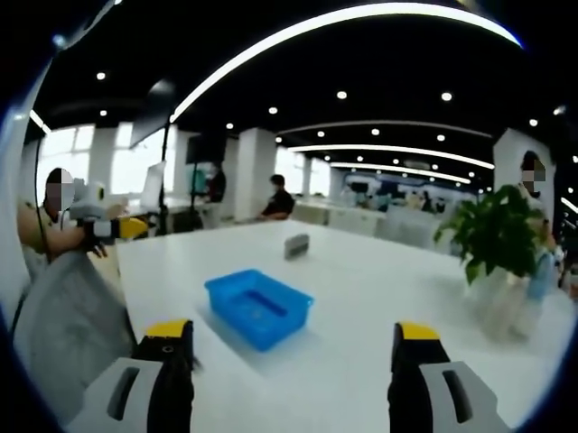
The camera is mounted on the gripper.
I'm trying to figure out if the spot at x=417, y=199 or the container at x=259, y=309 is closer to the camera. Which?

the container at x=259, y=309

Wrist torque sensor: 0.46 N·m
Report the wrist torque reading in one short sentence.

The wrist torque reading is 0.46 N·m.

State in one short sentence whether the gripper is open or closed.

The gripper is open, with its two jaws well apart.

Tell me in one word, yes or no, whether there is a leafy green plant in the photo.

Yes

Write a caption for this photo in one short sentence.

A blue plastic tray sits on a white table in a busy open-plan office.

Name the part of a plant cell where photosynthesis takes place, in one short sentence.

Photosynthesis takes place in the chloroplasts.

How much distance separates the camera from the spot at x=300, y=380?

about 0.19 meters

